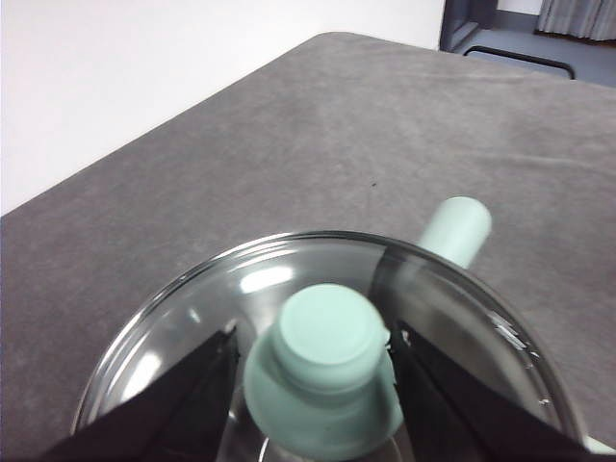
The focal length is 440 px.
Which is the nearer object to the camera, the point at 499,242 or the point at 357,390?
the point at 357,390

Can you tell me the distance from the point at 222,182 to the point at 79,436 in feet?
1.368

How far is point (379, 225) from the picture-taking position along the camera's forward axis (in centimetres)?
42.1

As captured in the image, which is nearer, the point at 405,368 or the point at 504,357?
the point at 405,368

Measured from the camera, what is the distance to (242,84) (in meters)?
0.649

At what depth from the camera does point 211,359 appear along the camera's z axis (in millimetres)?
98

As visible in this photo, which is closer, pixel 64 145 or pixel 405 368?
pixel 405 368

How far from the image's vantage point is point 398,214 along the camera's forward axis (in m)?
0.432

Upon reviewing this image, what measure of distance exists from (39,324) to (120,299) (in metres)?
0.061

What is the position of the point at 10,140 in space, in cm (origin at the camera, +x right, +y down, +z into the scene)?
(-29.5, -8.9, 42.4)

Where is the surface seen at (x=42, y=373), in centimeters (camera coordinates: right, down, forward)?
(-19.3, 10.1, 31.2)

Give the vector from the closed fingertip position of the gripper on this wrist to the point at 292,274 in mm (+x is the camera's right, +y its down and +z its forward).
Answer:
(-12, -10, 79)

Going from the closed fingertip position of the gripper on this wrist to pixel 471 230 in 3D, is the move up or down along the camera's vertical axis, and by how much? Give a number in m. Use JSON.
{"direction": "up", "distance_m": 0.030}

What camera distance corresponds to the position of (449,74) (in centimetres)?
65.8

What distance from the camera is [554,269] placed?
37.6 centimetres

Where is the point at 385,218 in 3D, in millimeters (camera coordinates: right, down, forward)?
(69, -12, 428)

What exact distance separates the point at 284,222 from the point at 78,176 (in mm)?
244

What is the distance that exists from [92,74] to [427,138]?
383 millimetres

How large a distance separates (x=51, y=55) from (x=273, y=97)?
274 mm

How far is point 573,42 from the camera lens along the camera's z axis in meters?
2.844

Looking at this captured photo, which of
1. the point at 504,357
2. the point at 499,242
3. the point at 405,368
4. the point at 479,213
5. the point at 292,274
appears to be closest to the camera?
the point at 405,368

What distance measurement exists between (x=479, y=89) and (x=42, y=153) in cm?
55.4

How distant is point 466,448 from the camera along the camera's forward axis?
7.4 centimetres

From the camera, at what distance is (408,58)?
0.707 metres

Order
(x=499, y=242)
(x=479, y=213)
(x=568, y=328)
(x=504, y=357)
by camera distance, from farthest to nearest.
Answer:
(x=499, y=242) → (x=568, y=328) → (x=479, y=213) → (x=504, y=357)

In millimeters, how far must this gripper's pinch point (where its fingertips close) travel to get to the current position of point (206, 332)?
75

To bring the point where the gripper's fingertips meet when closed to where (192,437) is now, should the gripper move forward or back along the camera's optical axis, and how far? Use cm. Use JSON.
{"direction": "back", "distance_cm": 3.4}
